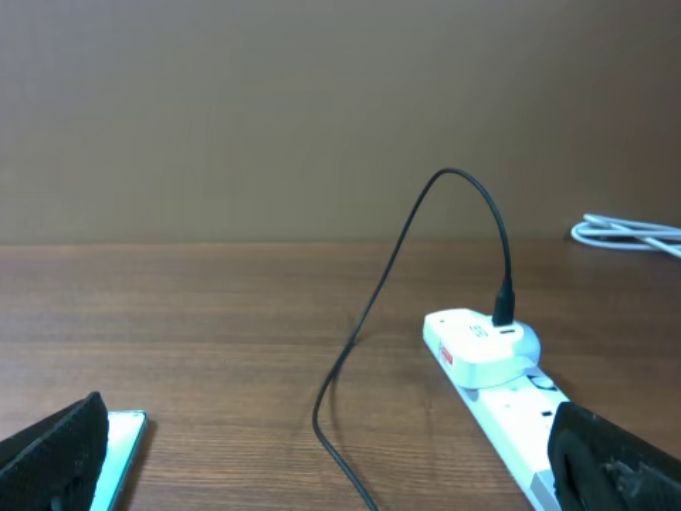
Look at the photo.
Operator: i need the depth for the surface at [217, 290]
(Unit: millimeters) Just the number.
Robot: 520
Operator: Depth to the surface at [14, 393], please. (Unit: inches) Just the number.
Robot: 14.5
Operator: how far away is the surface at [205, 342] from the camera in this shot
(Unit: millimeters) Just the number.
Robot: 431
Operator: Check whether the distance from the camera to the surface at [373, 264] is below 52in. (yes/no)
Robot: Yes.
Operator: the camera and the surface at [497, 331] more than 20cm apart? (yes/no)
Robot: Yes.
